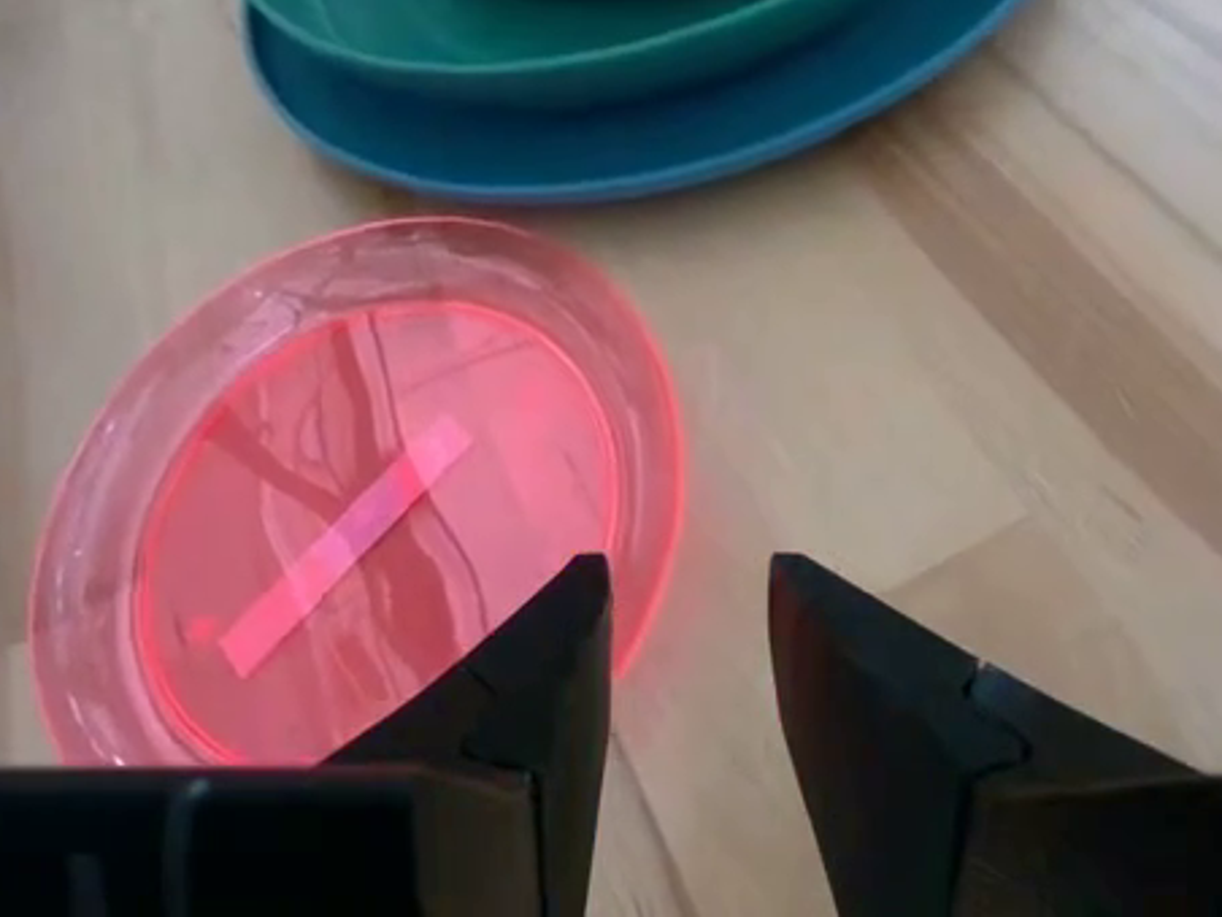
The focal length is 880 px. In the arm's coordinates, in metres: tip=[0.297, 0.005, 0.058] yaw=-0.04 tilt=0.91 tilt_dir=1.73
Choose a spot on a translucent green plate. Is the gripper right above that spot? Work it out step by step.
Translucent green plate: pixel (447, 36)
Where the gripper would land: (760, 706)
Error right in the image: about -0.075 m
Error up in the image: about 0.192 m
Image right, in the arm's axes = (cos(yaw), sin(yaw)) = (cos(-0.04), sin(-0.04)) = (0.999, -0.040)
Image up, in the arm's axes = (-sin(yaw), cos(yaw)) = (0.040, 0.999)
Move = error right * image right + error up * image up = -0.075 * (0.999, -0.040) + 0.192 * (0.040, 0.999) = (-0.067, 0.195) m
Target = tip + move = (0.297, 0.005) + (-0.067, 0.195) = (0.230, 0.200) m
Distance to move = sqrt((-0.067)^2 + 0.195^2) = 0.206 m
Lined up (within 0.02 m)? 0.206 >= 0.02, so no
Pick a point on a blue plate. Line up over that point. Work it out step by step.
Blue plate: pixel (482, 155)
Where the gripper would land: (760, 706)
Error right in the image: about -0.060 m
Error up in the image: about 0.140 m
Image right, in the arm's axes = (cos(yaw), sin(yaw)) = (cos(-0.04), sin(-0.04)) = (0.999, -0.040)
Image up, in the arm's axes = (-sin(yaw), cos(yaw)) = (0.040, 0.999)
Move = error right * image right + error up * image up = -0.060 * (0.999, -0.040) + 0.140 * (0.040, 0.999) = (-0.054, 0.142) m
Target = tip + move = (0.297, 0.005) + (-0.054, 0.142) = (0.243, 0.147) m
Distance to move = sqrt((-0.054)^2 + 0.142^2) = 0.152 m
Lined up before the move (within 0.02 m)? 0.152 >= 0.02, so no
